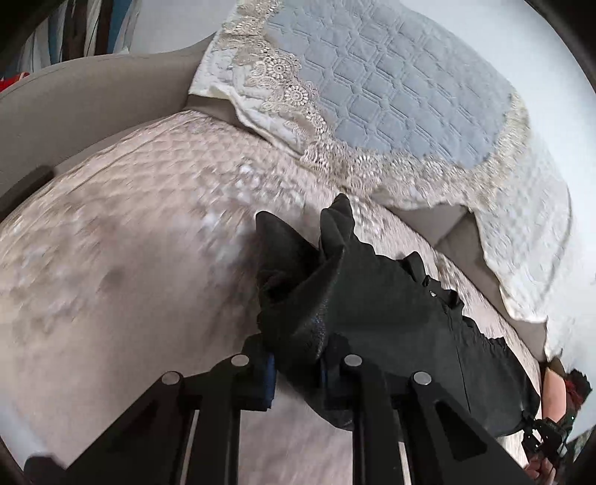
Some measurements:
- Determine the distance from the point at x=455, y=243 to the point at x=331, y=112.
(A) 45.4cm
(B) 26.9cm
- (A)
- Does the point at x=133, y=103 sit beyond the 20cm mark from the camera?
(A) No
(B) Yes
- (B)
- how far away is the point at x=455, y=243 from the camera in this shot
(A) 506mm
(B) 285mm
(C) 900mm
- (A)
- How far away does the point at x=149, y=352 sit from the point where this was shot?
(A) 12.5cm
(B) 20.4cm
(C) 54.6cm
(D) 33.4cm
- (A)
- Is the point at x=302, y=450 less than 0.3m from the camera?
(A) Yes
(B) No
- (A)
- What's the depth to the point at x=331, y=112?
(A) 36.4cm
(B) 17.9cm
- (A)
